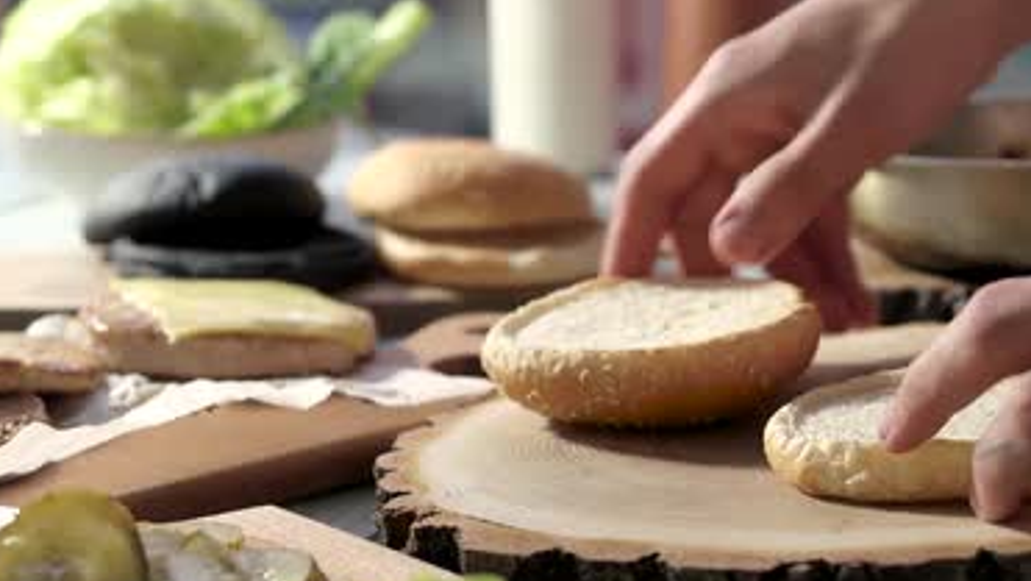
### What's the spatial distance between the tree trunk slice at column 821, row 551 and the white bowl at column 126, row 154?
Looks like 64 centimeters.

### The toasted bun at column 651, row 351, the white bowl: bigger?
my pick is the white bowl

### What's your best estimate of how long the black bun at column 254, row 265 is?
About 11 centimeters.

